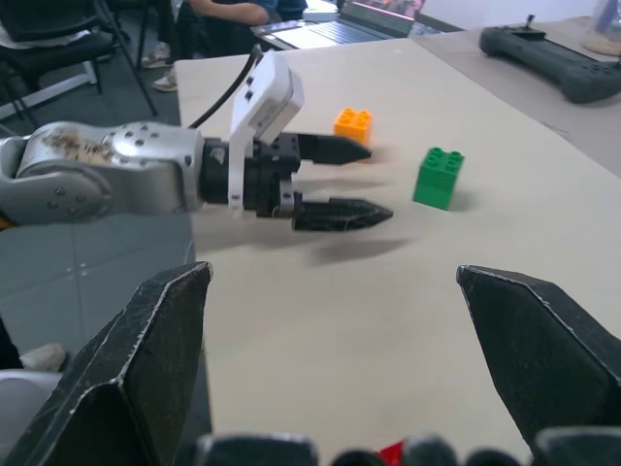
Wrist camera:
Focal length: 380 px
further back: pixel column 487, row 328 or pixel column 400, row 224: Pixel column 400, row 224
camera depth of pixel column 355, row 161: 34.1 centimetres
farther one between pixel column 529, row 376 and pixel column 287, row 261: Pixel column 287, row 261
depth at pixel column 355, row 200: 28.9 centimetres
